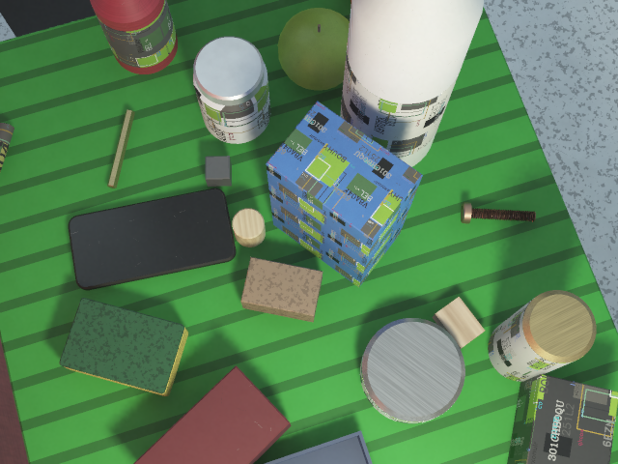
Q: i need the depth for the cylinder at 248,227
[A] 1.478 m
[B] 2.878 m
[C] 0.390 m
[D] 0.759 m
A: D
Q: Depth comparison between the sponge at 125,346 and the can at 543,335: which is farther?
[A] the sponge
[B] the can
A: A
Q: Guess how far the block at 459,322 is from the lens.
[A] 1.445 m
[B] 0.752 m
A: B
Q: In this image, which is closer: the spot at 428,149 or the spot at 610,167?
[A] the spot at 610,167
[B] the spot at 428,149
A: B
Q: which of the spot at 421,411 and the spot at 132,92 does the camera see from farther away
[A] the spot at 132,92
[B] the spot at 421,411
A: A
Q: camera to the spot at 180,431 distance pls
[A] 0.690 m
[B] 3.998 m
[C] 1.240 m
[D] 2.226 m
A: A
